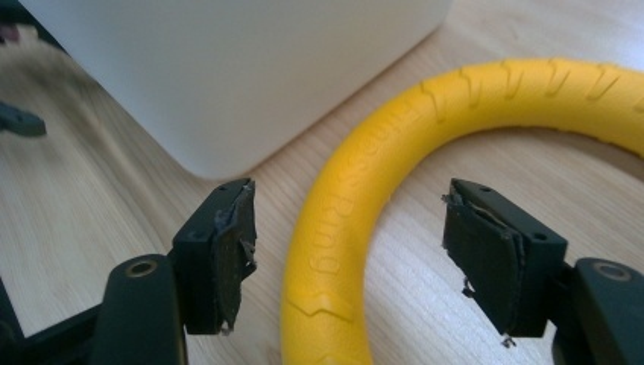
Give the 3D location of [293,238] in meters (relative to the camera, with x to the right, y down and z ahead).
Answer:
(-0.014, 0.028, 0.167)

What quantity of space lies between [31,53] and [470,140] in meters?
0.396

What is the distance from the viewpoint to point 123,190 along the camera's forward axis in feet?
0.756

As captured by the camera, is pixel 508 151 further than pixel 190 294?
Yes

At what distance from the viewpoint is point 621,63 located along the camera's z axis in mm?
239

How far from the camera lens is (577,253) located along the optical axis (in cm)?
18.2

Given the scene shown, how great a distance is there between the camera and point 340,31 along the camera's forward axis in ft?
0.599

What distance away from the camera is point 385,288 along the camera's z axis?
18.4cm

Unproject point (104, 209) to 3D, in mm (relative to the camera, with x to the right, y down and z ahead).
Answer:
(-149, 18, 225)

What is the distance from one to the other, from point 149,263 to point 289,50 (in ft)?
0.429

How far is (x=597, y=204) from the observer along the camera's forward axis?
193mm

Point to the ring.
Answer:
(334, 242)

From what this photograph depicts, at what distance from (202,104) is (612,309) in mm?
157

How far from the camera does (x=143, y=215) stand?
0.220 meters

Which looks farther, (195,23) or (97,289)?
(97,289)

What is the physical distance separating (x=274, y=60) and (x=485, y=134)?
149mm

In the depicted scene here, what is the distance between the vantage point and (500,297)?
0.075 metres

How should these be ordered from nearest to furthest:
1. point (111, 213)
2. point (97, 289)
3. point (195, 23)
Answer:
point (195, 23) → point (97, 289) → point (111, 213)
